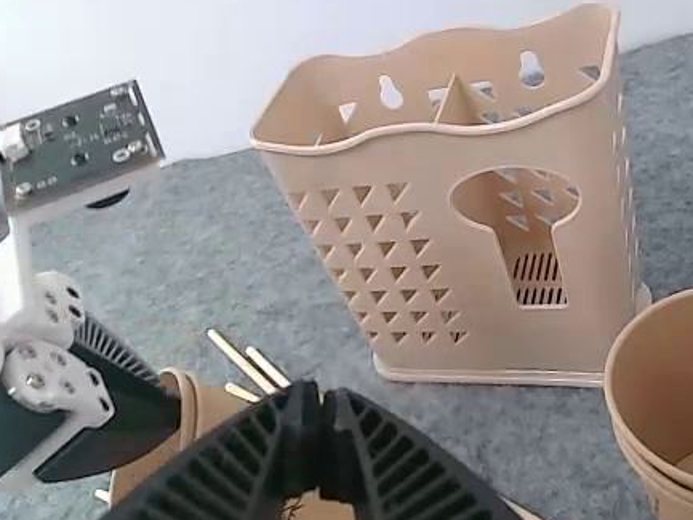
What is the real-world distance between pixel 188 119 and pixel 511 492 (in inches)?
17.77

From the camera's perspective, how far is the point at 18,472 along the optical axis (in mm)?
215

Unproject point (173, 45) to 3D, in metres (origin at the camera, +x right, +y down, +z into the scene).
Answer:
(-0.140, -0.174, 0.601)

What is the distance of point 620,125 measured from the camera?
0.274m

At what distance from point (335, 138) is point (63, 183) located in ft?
0.646

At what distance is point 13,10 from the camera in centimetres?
60.0

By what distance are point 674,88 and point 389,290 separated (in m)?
0.283

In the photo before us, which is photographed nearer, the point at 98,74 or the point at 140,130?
the point at 140,130

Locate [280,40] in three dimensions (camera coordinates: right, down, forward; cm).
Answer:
(-5.2, -17.4, 58.4)

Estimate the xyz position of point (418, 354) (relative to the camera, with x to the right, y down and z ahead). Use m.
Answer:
(0.037, 0.049, 0.369)

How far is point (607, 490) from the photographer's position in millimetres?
300

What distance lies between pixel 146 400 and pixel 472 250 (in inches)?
5.60

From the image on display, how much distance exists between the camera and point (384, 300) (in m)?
0.344

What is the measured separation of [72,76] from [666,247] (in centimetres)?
49.8

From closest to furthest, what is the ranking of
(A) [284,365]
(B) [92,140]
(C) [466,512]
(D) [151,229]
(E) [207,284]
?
(C) [466,512], (B) [92,140], (A) [284,365], (E) [207,284], (D) [151,229]

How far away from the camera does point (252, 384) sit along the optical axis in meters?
0.428

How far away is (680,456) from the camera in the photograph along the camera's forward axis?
28.0 centimetres

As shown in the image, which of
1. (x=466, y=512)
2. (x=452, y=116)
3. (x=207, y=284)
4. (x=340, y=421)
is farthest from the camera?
(x=207, y=284)

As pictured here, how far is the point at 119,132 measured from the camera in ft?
0.608

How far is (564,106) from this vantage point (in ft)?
0.788

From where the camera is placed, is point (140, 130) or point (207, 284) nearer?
point (140, 130)

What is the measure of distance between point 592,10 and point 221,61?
0.383 m

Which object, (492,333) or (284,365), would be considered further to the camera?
(284,365)
